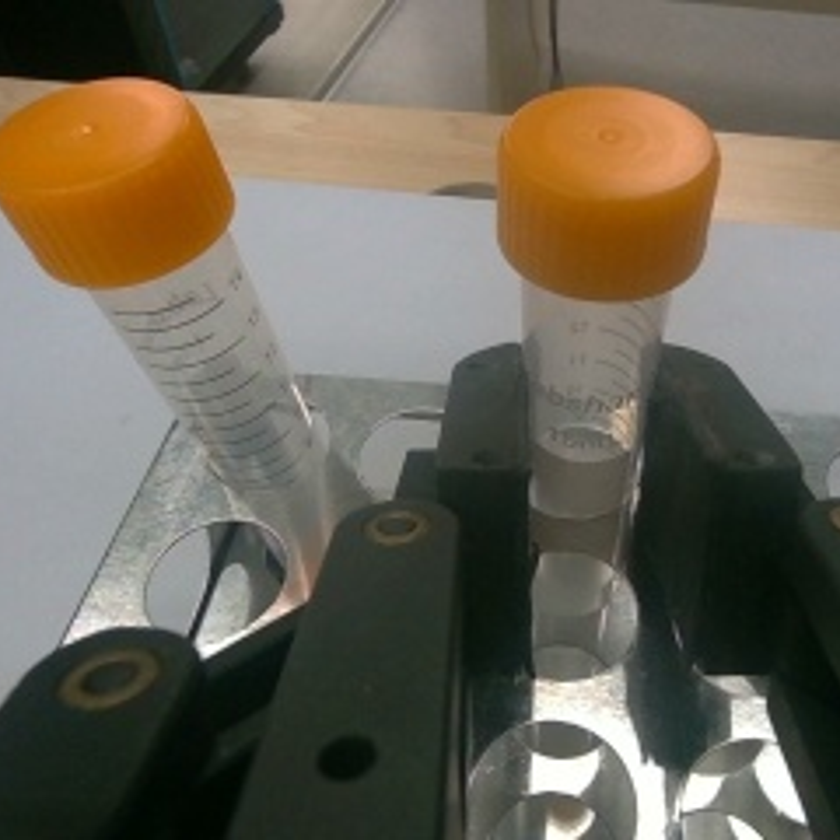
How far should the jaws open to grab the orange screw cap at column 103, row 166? 2 centimetres.
